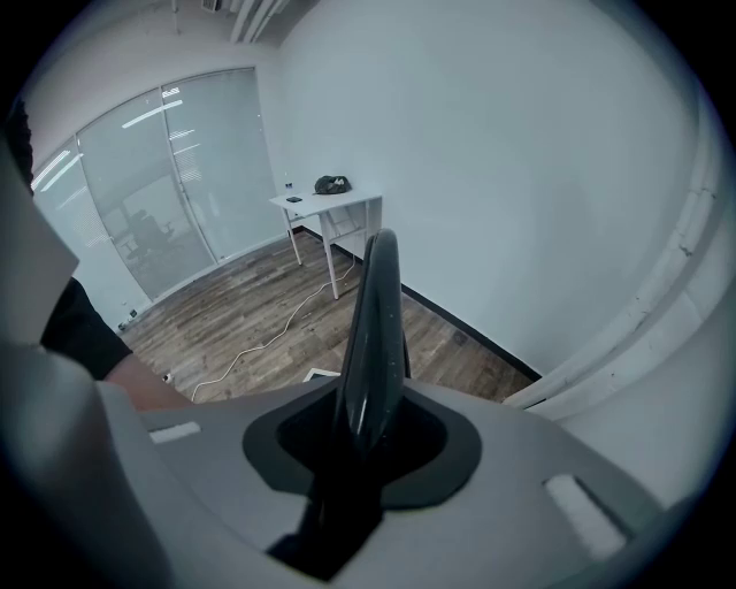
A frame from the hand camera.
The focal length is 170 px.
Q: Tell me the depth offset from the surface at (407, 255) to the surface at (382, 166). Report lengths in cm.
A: -25 cm
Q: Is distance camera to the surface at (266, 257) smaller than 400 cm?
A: yes
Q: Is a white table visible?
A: yes
